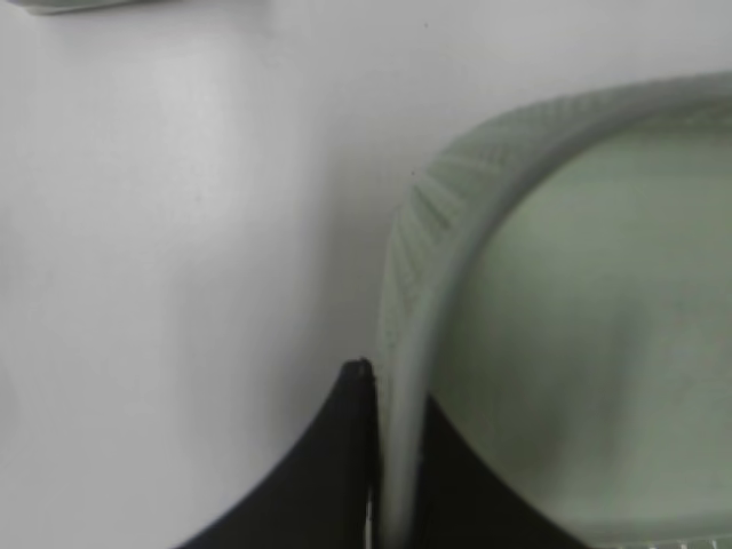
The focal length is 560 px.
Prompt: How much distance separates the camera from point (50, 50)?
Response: Roughly 180 mm

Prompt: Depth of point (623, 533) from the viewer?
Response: Roughly 202 mm

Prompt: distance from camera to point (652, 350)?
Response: Roughly 186 mm

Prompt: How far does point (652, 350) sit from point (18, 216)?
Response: Roughly 215 mm

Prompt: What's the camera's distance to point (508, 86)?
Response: Roughly 203 mm

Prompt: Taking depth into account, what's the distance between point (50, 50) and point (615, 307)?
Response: Roughly 198 mm

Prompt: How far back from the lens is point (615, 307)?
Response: Roughly 182 mm

